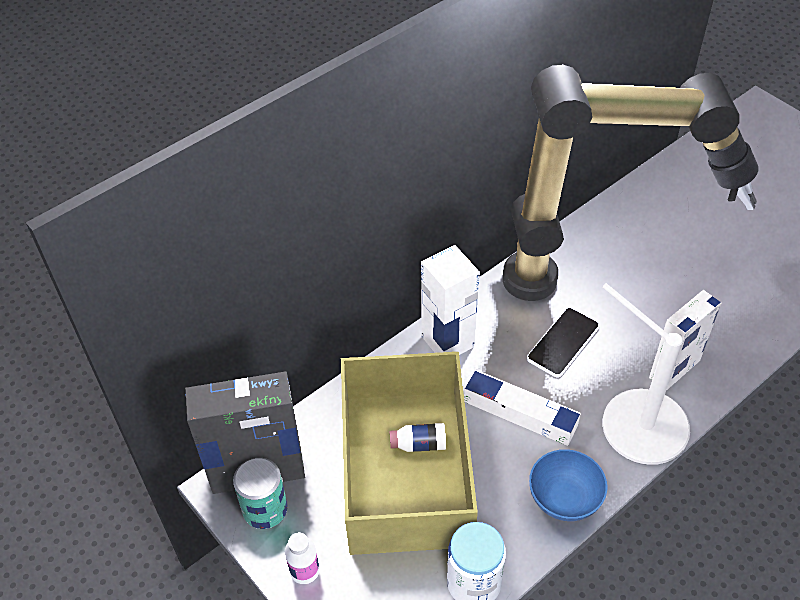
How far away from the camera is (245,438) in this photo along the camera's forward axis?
1.543 metres

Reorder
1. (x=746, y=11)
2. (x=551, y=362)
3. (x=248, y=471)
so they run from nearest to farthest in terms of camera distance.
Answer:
(x=248, y=471) < (x=551, y=362) < (x=746, y=11)

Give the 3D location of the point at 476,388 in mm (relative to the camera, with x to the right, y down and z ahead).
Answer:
(133, 154, 1726)

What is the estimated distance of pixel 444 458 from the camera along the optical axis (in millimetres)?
1687

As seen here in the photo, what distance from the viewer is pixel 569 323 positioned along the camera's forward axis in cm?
185.6

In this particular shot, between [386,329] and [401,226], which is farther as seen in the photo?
[386,329]

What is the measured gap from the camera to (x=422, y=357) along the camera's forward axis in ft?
5.515

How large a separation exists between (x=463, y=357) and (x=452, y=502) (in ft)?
0.972

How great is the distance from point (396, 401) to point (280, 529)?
1.007 ft

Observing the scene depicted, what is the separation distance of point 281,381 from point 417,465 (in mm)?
308

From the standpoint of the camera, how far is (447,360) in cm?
169.2

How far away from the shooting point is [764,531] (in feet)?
7.375

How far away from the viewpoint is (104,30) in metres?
3.480

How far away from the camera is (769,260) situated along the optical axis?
1.955 meters

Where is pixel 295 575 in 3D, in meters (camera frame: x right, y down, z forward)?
(-0.161, 0.426, 1.534)

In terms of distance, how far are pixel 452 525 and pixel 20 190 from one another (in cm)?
202.2

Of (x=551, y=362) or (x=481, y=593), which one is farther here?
(x=551, y=362)

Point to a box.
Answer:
(449, 301)
